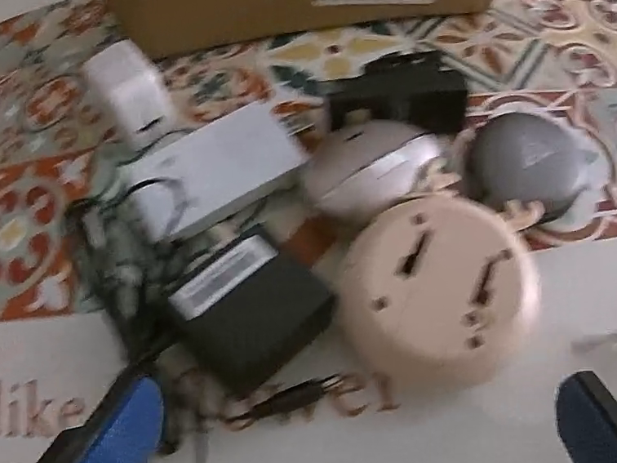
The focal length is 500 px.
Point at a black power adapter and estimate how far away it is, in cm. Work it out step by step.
Position in the image: (252, 306)
Edges: (194, 355), (299, 264)
Apparent span = sqrt((299 - 194)^2 + (355 - 264)^2) = 139 px
Actual span ≈ 5.0 cm
Distance = focal length * actual span / apparent span = 500 * 5.0 / 139 = 18.0 cm
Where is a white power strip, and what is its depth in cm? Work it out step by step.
Position in the image: (239, 158)
Edges: (134, 213), (289, 135)
Apparent span = sqrt((289 - 134)^2 + (213 - 135)^2) = 174 px
Actual span ≈ 7.8 cm
Distance = focal length * actual span / apparent span = 500 * 7.8 / 174 = 22.4 cm
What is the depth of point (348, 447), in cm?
17.2
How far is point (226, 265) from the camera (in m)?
0.175
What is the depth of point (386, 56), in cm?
27.8
